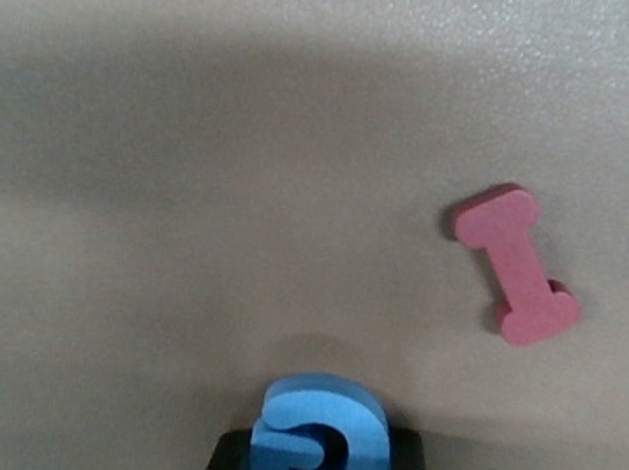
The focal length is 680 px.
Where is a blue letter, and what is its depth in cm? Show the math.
Pixel: (326, 414)
Edge pixels: (249, 446), (390, 446)
Size in the image = 390 - 249 = 141 px
Physical size ≈ 3.0 cm
Depth = focal length * physical size / size in the image = 680 * 3.0 / 141 = 14.5 cm
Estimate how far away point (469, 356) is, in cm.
14.6
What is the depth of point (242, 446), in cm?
14.9
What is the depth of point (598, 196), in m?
0.137
